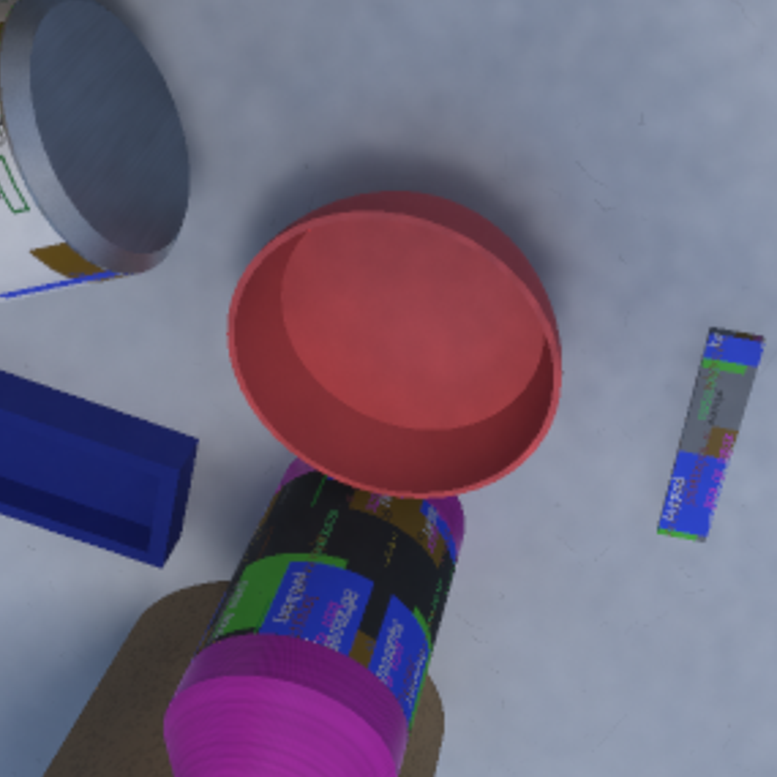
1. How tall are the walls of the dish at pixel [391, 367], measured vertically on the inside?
roughly 2.3 centimetres
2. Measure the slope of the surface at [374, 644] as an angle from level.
roughly 90°
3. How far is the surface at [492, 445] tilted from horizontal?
roughly 76°
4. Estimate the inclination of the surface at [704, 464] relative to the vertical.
roughly 90°
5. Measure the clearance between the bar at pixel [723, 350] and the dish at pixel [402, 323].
roughly 4.0 centimetres
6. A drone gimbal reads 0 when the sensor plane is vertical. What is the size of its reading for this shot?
roughly 52°
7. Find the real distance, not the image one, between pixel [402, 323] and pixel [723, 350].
roughly 8.9 centimetres
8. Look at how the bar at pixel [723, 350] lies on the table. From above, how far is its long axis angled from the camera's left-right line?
roughly 87°
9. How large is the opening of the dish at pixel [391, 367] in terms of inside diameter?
roughly 8.5 centimetres
